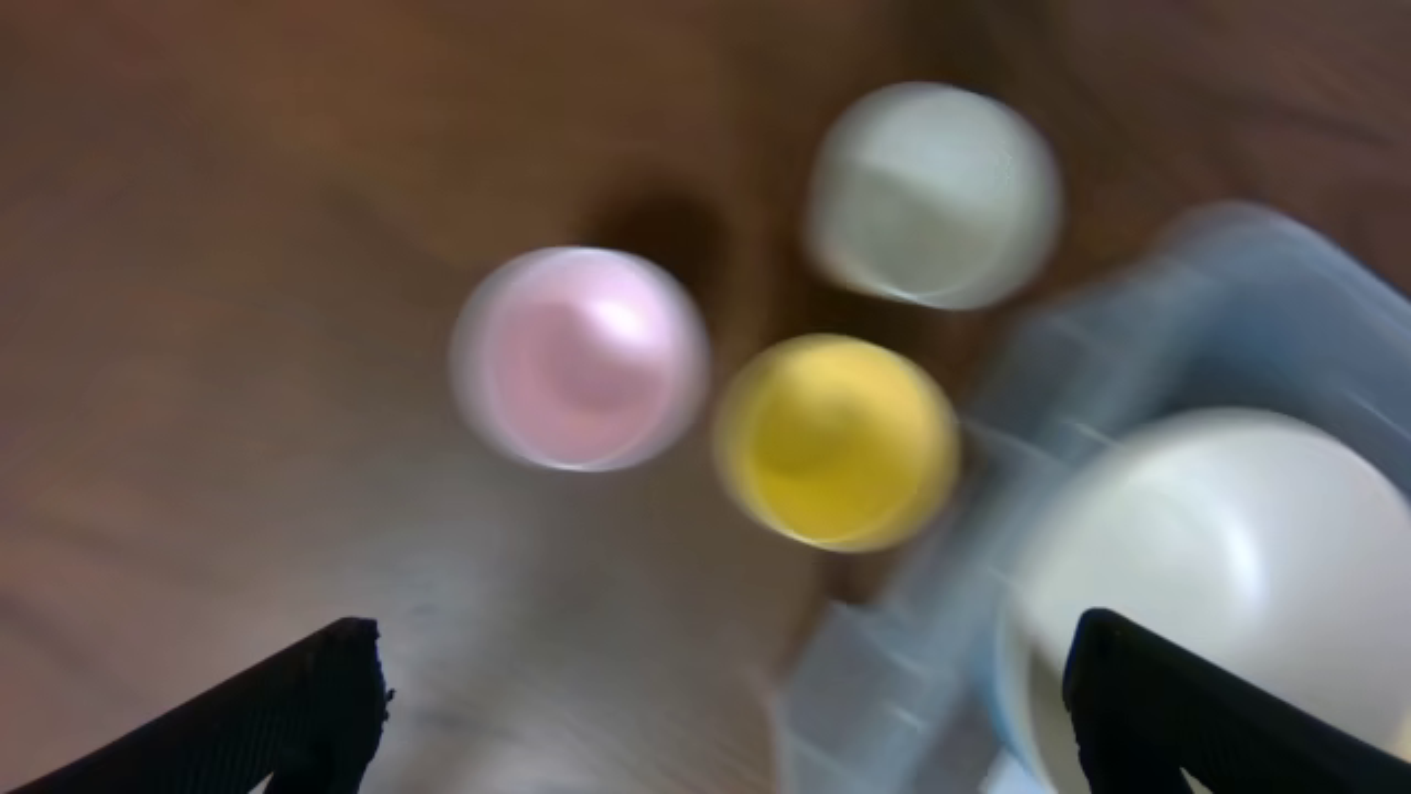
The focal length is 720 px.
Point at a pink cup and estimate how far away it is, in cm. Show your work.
Pixel: (580, 334)
Opposite edges: (567, 469), (590, 247)
Size in the image = √((590 - 567)² + (469 - 247)²) = 223 px
Real size ≈ 7.8 cm
Distance = focal length × real size / size in the image = 720 × 7.8 / 223 = 25.2 cm
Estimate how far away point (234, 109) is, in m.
0.316
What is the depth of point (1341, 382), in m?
0.304
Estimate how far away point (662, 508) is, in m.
0.340
